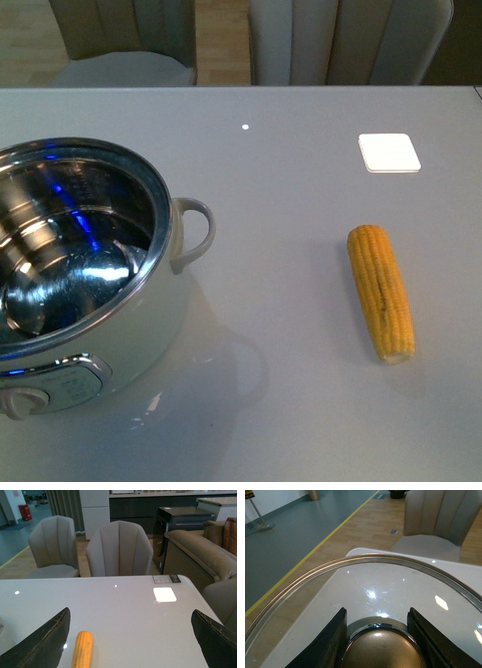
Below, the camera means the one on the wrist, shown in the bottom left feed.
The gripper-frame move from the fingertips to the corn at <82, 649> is 104mm to the left, 279mm down and 167mm forward.
